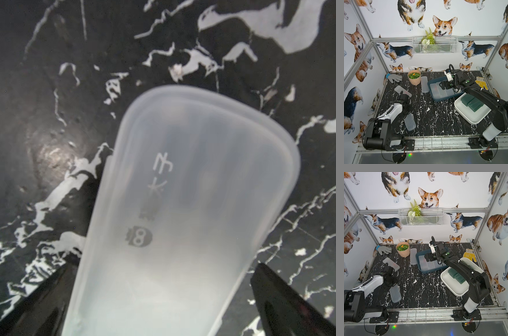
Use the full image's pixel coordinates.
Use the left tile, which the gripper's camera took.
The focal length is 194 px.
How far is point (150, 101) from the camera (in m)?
0.079
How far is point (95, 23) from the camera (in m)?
0.070
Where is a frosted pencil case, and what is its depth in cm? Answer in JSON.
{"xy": [193, 163], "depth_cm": 8.6}
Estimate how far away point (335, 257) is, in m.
0.114
